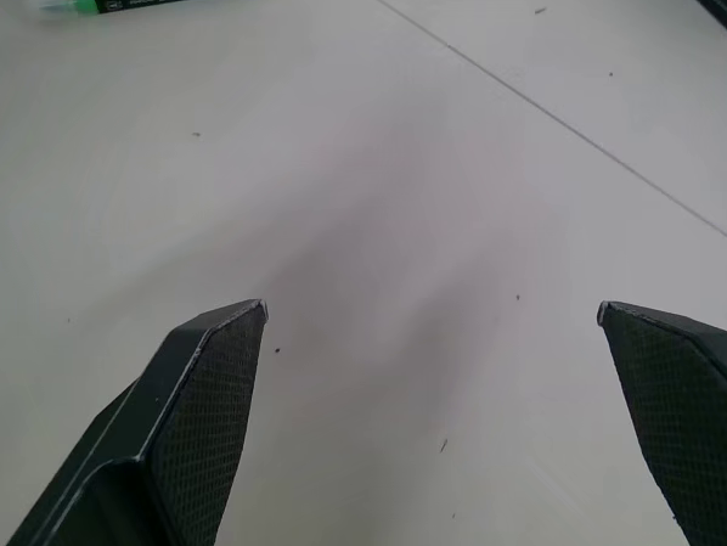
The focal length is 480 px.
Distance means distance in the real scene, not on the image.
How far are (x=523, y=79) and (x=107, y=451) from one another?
334mm

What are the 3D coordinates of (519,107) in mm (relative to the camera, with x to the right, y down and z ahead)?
(100, -106, 307)

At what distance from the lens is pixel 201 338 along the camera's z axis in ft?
0.24

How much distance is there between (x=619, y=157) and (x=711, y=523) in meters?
0.28

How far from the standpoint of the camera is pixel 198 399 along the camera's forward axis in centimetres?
6.9

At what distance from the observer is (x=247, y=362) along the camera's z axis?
0.09m

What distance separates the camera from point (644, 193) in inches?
11.49

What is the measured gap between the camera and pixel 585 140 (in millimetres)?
306

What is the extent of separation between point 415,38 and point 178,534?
32.6 cm

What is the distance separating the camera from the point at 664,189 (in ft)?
0.98

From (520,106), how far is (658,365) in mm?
262

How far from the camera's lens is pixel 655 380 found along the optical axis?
8.2 cm

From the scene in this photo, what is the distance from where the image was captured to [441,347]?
20.0cm

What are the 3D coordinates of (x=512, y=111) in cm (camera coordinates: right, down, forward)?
(9.4, -10.2, 30.3)

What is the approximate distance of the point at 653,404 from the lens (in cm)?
8.2

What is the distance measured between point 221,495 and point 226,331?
0.03 meters

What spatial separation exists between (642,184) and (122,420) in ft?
1.05

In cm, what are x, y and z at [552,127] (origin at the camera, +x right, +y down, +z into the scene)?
(12.0, -9.3, 30.4)
